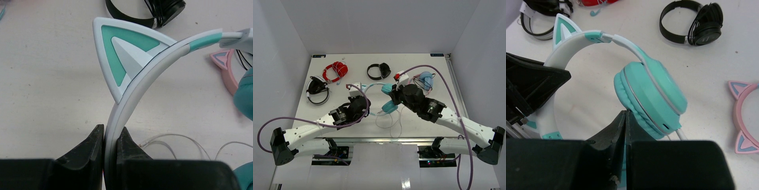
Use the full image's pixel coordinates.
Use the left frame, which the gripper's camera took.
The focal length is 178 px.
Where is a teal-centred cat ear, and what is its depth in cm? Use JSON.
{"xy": [123, 53], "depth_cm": 10.7}
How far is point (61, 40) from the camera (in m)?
0.364
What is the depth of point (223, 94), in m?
0.412
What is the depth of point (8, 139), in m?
0.299
